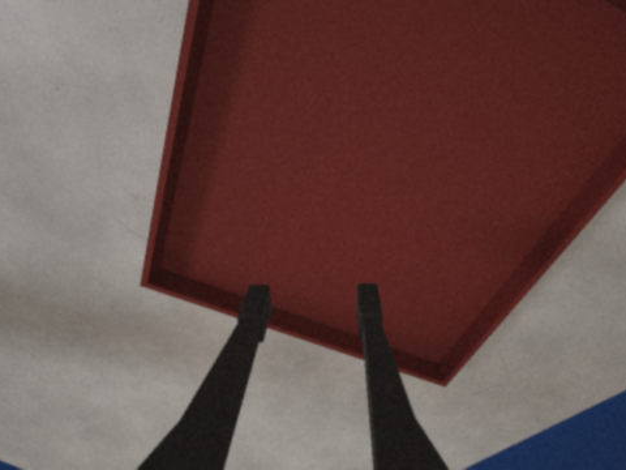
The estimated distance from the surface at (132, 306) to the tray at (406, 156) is 218 millimeters.
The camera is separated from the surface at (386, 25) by 159 millimeters.
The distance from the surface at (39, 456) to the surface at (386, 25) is 495 millimeters.
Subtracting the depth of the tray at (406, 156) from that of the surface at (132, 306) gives 79 millimeters.
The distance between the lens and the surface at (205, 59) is 176 millimeters.
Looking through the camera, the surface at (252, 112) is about 185 millimeters away.
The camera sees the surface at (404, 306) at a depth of 235 millimeters.
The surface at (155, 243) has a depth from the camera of 214 millimeters.
